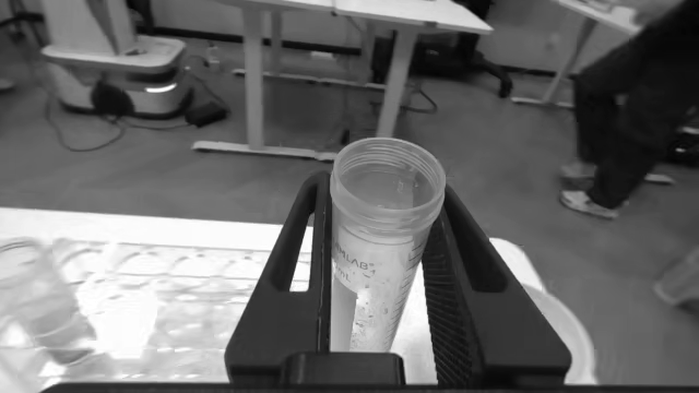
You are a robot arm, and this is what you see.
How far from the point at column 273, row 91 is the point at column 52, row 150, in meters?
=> 1.21 metres
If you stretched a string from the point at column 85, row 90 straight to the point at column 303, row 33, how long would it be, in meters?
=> 1.77 metres
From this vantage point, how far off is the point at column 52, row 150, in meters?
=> 1.55 metres
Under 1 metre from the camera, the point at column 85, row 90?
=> no
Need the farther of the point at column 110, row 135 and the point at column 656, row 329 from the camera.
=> the point at column 110, row 135
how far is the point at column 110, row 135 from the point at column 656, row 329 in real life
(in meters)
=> 2.39 metres
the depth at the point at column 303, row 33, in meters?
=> 2.98 metres
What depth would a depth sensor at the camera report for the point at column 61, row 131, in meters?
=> 1.65 metres
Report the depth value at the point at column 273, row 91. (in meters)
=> 2.29 metres
